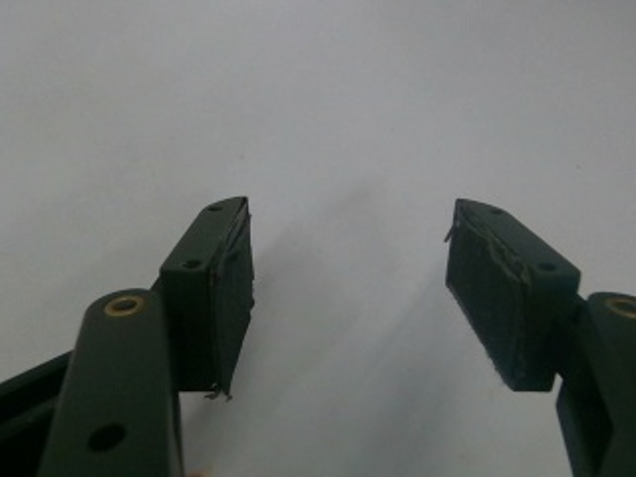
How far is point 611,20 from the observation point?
7.18 inches

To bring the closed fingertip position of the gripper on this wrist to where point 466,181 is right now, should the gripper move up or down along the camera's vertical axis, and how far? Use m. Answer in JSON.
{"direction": "up", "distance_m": 0.022}

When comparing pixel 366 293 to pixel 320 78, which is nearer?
pixel 366 293

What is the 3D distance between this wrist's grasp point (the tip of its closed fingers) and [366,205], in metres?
0.031

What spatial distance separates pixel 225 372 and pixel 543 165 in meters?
0.134

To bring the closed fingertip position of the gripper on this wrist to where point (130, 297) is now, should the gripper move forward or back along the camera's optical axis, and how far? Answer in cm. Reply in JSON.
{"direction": "back", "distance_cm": 3.7}

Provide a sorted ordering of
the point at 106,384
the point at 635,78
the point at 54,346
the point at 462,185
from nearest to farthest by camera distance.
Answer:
the point at 106,384 → the point at 54,346 → the point at 462,185 → the point at 635,78

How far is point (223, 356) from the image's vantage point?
0.079m

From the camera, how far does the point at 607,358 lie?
0.060 m

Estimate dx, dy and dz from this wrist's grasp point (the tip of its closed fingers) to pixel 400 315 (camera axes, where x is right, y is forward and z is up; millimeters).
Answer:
(14, 19, -21)

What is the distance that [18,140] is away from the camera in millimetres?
130

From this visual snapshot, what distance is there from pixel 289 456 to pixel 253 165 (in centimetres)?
8.6

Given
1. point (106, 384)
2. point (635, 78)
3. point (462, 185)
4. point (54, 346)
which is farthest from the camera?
point (635, 78)

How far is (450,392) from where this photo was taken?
12.6 cm

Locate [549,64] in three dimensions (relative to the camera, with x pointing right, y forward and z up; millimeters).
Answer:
(93, 170, 70)

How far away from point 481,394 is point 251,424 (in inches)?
2.66

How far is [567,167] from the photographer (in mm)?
156

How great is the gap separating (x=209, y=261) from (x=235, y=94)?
0.289ft

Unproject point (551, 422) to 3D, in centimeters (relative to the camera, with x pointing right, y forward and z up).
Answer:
(7.0, 12.7, -5.5)

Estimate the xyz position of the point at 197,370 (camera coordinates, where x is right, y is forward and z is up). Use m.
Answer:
(-0.021, 0.076, -0.023)

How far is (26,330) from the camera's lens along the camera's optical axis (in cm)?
11.5

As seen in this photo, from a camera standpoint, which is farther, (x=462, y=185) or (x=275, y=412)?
(x=462, y=185)

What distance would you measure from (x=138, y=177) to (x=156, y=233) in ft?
0.062

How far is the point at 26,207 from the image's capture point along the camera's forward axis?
4.91 inches

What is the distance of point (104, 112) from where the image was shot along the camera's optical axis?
13.7 centimetres

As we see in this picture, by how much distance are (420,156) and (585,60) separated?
0.089 meters

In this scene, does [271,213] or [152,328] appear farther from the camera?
[271,213]
